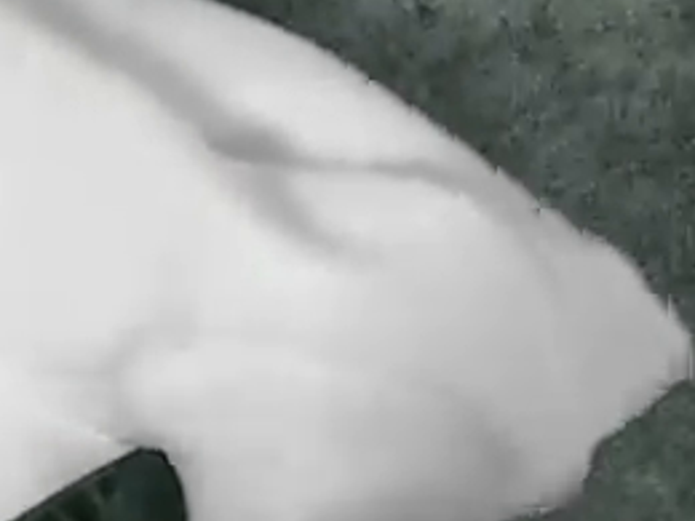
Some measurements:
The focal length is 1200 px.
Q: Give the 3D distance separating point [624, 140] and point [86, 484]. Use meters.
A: Between point [624, 140] and point [86, 484], the distance is 0.098 meters.
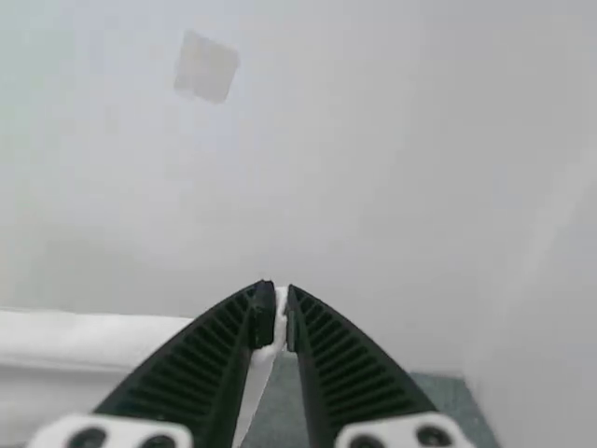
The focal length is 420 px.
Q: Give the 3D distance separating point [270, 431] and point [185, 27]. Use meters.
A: Between point [270, 431] and point [185, 27], the distance is 0.465 meters.
